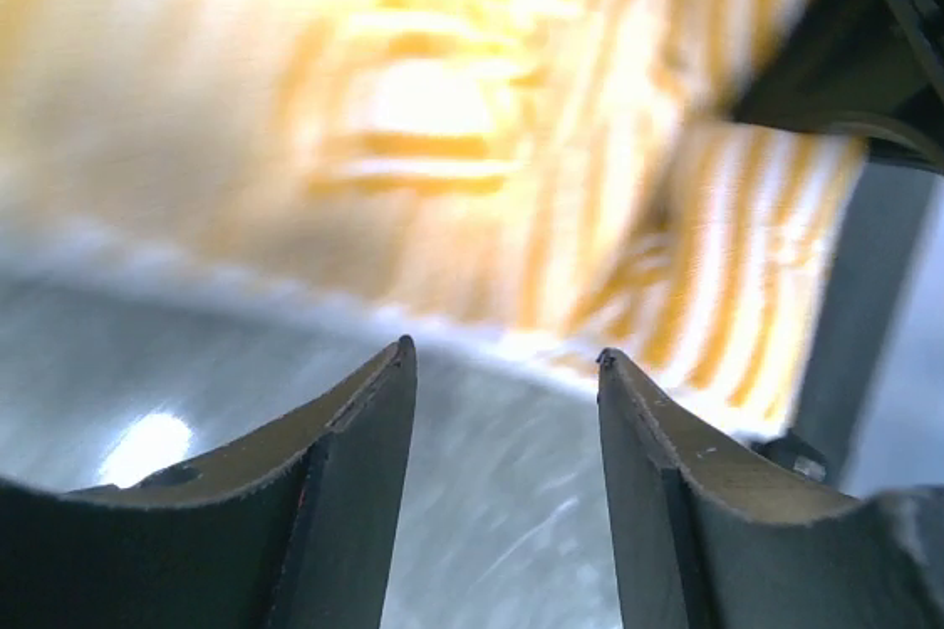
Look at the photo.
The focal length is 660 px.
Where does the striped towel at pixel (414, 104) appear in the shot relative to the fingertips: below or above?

above

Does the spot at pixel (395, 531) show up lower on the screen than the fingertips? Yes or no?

yes

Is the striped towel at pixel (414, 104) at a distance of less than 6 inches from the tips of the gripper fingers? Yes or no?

yes

